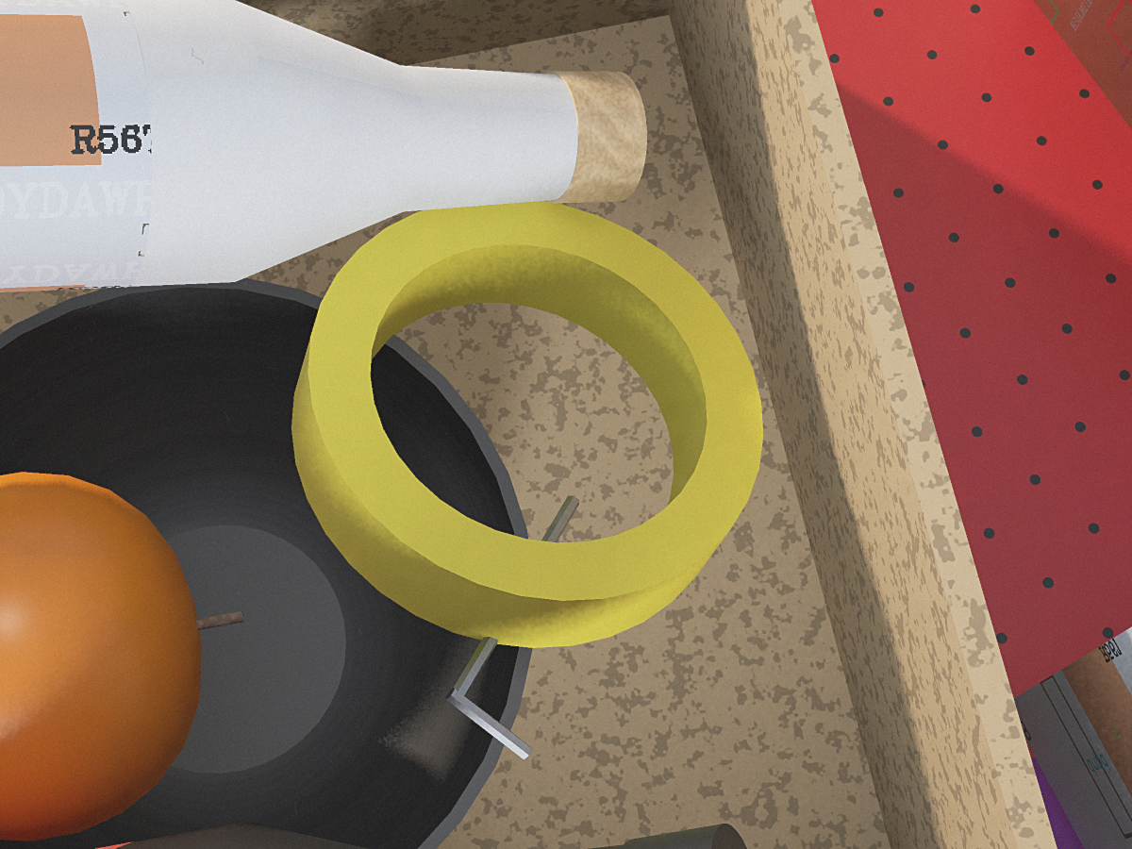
Tell me which of the hex key seen at (487, 649) and the spot at (974, 38) sits nearer to the lens.
Pretty sure it's the hex key seen at (487, 649).
Between the bottle seen at (262, 141) and the spot at (1104, 356), how far is it?
Straight line: 24.4 centimeters.
Distance of the spot at (154, 231) from the lens?
The depth is 37.8 centimeters.
Say the depth of the spot at (1104, 356).
Around 50.9 centimeters.
